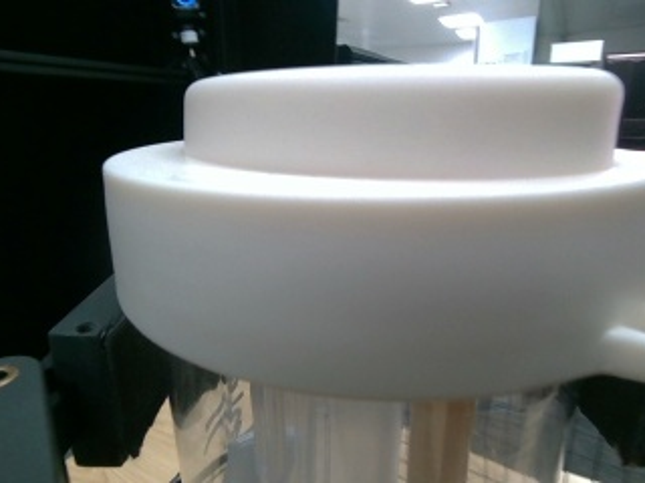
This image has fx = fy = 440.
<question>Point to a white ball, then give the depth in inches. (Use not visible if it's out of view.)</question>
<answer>not visible</answer>
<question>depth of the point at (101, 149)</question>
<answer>The camera sees the point at (101, 149) at a depth of 42.1 inches.</answer>
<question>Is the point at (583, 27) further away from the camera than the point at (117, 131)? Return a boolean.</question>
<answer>True</answer>
